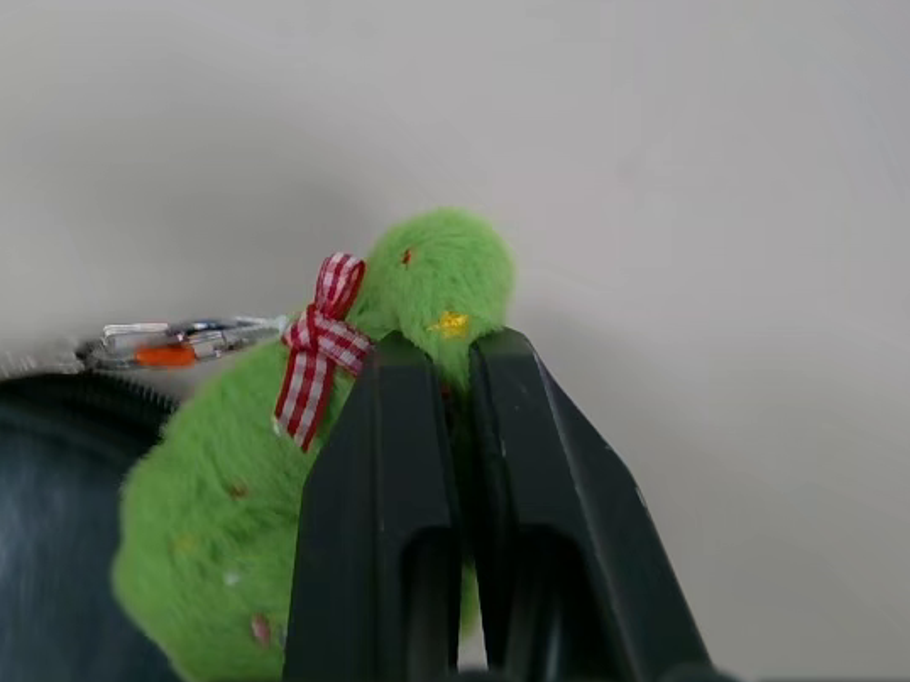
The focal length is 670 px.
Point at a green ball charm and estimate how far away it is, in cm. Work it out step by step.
Location: (266, 505)
Endpoints: (159, 647), (438, 210)
Size in pixels = sqrt((438 - 159)^2 + (647 - 210)^2) = 518 px
Real size: about 7.8 cm
Depth = focal length * real size / size in pixels = 670 * 7.8 / 518 = 10.1 cm
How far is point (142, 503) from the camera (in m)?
0.100
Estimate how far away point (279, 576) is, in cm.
8.9
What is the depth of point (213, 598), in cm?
9.1
